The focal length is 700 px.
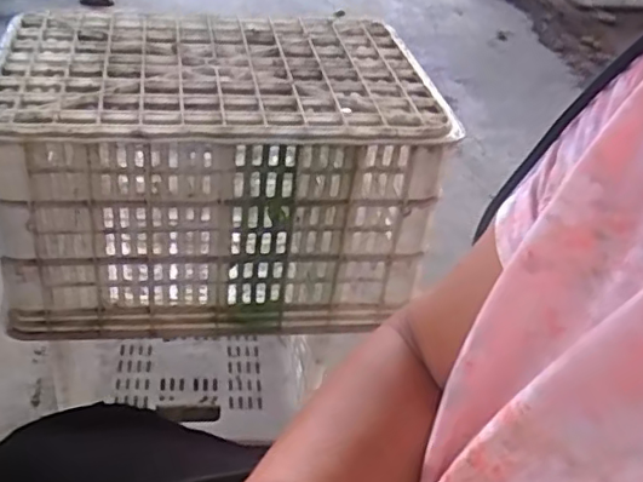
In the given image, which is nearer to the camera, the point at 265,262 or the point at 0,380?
the point at 265,262

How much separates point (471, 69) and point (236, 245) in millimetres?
1386

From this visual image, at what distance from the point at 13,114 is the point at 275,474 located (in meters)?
0.489

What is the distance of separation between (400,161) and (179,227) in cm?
24.3

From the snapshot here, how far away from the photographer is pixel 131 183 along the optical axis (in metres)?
0.699

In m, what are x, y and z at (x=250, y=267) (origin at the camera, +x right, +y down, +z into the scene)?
(-0.082, 0.030, 0.790)

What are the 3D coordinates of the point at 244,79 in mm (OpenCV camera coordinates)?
(-89, -183, 789)

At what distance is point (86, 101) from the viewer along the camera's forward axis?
0.695 m

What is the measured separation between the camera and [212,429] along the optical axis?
1.010 meters

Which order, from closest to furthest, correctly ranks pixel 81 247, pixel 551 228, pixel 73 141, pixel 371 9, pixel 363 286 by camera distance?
1. pixel 551 228
2. pixel 73 141
3. pixel 81 247
4. pixel 363 286
5. pixel 371 9

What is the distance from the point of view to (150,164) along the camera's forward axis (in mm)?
687

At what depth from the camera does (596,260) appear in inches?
10.62

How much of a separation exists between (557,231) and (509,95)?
1707 millimetres

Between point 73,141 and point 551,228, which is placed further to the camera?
point 73,141

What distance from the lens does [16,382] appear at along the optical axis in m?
1.038

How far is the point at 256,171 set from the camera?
0.728 m

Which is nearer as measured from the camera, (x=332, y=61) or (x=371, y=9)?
(x=332, y=61)

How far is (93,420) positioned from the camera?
0.577 metres

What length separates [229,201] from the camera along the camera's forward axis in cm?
73.4

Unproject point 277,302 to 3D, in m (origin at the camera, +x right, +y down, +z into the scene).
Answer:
(-0.053, 0.073, 0.827)

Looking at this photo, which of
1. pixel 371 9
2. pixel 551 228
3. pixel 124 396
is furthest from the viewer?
pixel 371 9

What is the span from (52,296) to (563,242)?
0.630m

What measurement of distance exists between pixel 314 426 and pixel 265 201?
42.0 centimetres
